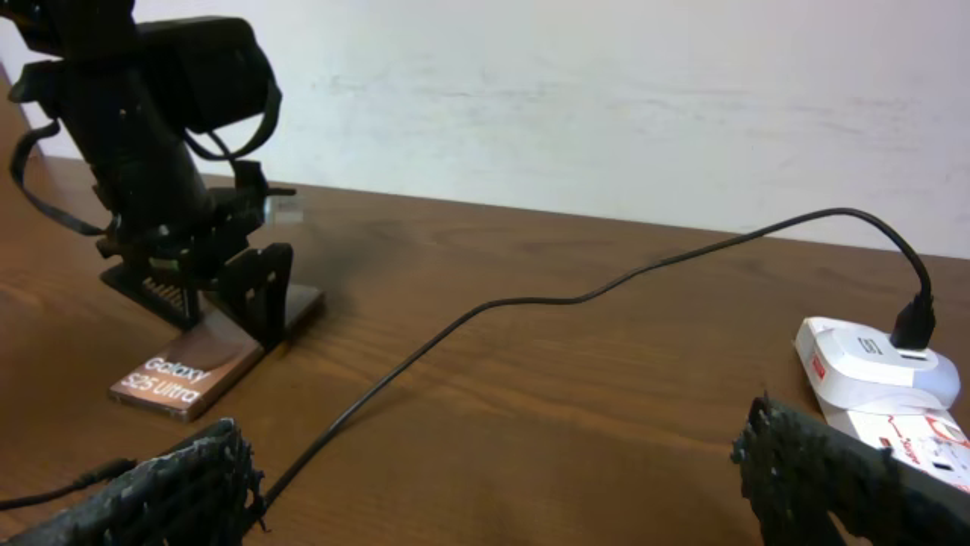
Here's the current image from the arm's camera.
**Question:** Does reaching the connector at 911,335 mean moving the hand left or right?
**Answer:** Right.

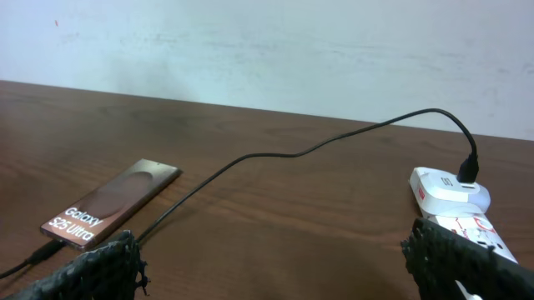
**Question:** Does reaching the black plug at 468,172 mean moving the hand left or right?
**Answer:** Right.

